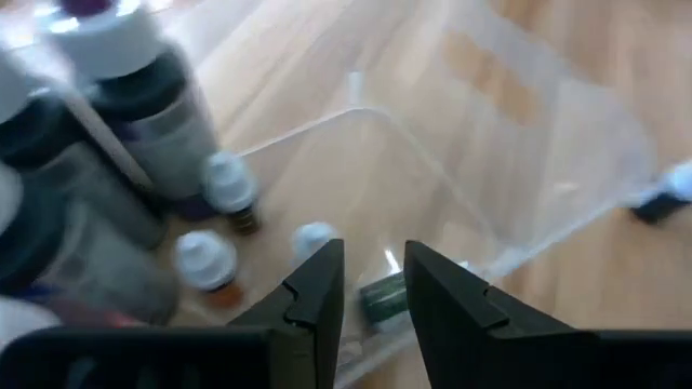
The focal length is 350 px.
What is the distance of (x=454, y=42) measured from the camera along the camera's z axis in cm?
25.8

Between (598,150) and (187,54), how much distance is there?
27.3cm

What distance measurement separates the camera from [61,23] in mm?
97

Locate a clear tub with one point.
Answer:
[519,141]

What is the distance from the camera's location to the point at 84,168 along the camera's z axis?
0.371ft

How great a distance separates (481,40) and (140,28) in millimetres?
234

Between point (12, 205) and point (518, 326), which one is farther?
point (12, 205)

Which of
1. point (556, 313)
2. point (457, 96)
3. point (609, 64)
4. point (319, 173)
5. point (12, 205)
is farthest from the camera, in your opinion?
point (609, 64)

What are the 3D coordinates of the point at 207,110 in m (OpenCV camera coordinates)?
(-0.087, -0.053, 0.213)

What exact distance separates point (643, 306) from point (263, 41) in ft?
0.892

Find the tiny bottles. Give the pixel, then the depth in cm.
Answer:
(205,259), 12.2 cm

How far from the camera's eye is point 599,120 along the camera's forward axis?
0.734 feet

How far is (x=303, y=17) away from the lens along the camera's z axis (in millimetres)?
265

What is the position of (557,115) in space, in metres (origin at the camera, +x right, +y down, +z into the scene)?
(0.135, -0.054, 0.224)

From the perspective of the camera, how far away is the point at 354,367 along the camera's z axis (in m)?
0.144

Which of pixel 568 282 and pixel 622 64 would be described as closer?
pixel 568 282

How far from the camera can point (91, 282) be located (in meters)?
0.099

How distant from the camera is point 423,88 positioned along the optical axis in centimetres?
23.1

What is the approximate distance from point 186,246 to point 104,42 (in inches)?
2.63
